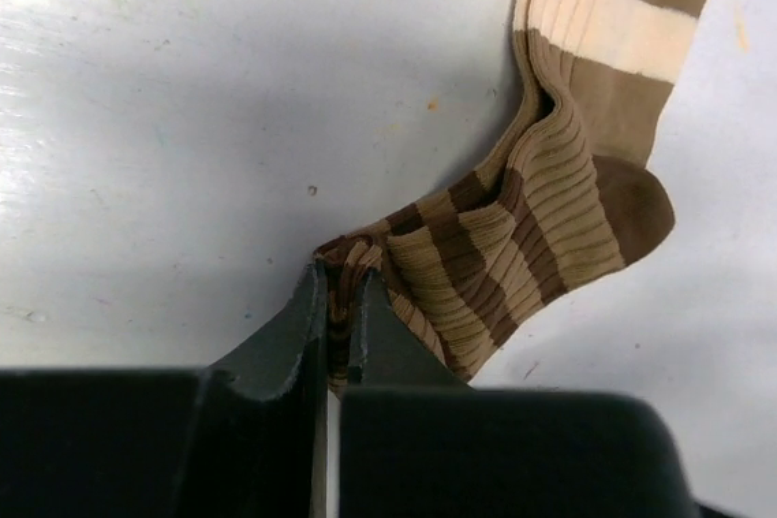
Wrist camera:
Must the jaws be moved left so they line up with the sock at [578, 192]?
(A) Yes
(B) No
(B) No
How far in front of the tool tip does the sock at [578, 192] sit along the tool axis, ignoring sideways offset?
(A) 3.6 cm
(B) 6.7 cm
(A) 3.6 cm
